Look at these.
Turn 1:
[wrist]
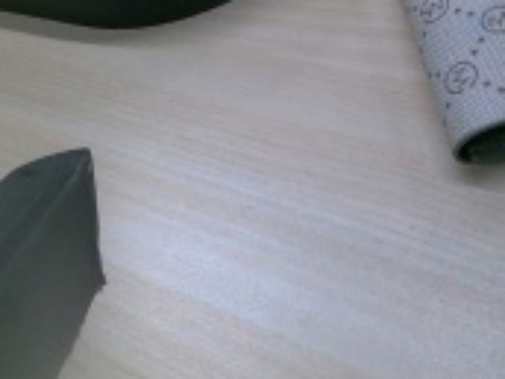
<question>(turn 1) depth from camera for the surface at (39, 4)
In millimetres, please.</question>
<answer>The estimated depth of the surface at (39, 4) from the camera is 238 mm.</answer>
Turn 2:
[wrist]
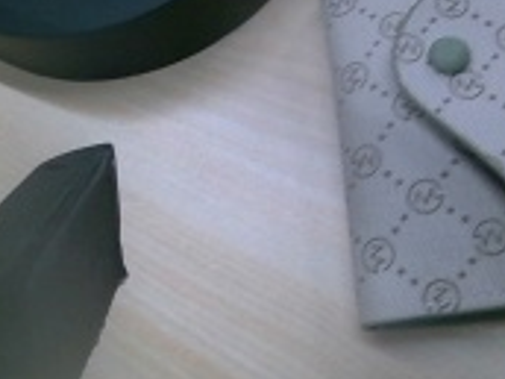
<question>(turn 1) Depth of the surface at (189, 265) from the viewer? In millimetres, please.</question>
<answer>From the lens, the surface at (189, 265) is about 175 mm away.</answer>
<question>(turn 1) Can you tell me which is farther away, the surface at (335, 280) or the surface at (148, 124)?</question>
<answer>When the surface at (335, 280) and the surface at (148, 124) are compared by camera distance, the farther is the surface at (148, 124).</answer>
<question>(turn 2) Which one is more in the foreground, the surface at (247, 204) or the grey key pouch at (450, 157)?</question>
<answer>Measured from the camera, the closer of the surface at (247, 204) and the grey key pouch at (450, 157) is the grey key pouch at (450, 157).</answer>
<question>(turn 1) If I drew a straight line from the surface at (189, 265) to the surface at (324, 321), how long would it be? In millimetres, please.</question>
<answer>The segment joining the surface at (189, 265) and the surface at (324, 321) has a length of 41 mm.</answer>
